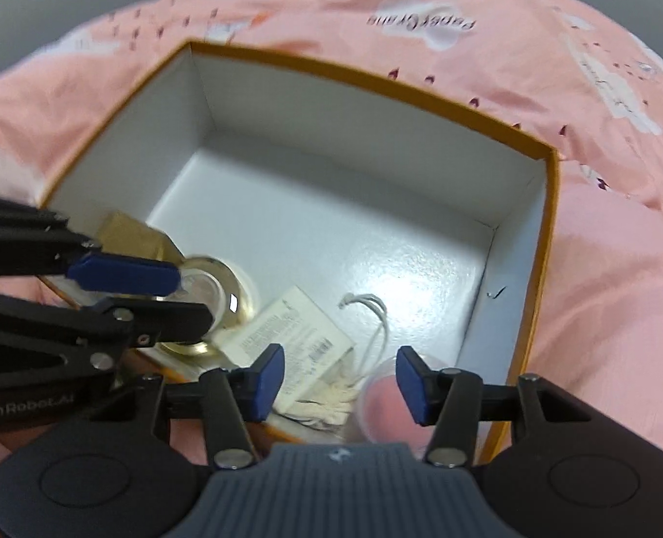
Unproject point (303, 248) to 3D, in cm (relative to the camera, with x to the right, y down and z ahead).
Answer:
(-2.3, -1.7, 29.7)

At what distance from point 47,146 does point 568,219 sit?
1.614 feet

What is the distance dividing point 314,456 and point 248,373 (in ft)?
0.160

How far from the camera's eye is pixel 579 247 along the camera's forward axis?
22.6 centimetres

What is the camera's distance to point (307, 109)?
0.274 metres

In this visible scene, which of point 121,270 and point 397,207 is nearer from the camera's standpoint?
point 121,270

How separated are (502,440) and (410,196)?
22.7 centimetres

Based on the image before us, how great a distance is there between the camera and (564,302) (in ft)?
0.702

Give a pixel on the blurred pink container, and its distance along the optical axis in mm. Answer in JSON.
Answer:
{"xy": [386, 409], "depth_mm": 199}

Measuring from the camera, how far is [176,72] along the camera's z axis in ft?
0.829

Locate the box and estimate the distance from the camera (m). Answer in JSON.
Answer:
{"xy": [545, 232], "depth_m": 0.178}

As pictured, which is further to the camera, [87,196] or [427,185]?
[427,185]

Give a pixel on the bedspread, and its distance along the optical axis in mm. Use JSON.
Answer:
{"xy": [639, 280], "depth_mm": 193}

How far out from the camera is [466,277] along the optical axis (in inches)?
11.21

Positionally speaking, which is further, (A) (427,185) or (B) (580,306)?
(A) (427,185)

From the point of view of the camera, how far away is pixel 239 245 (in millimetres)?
298

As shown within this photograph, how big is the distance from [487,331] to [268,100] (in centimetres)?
24.4

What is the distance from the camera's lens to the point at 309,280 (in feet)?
0.939

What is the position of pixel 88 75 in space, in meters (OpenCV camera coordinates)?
(-0.281, -0.221, 0.306)

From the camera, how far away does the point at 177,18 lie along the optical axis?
45.1cm
